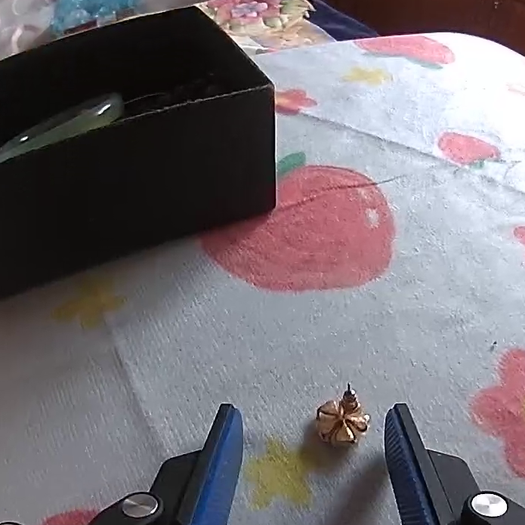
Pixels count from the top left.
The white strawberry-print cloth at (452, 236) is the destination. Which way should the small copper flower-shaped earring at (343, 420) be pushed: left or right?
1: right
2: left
1
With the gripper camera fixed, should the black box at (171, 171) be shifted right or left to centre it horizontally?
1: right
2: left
1
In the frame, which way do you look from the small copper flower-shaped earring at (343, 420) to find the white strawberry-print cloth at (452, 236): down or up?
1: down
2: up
2
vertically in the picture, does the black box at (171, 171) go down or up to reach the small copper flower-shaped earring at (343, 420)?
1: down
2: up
1
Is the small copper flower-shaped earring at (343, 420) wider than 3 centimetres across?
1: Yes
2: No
2
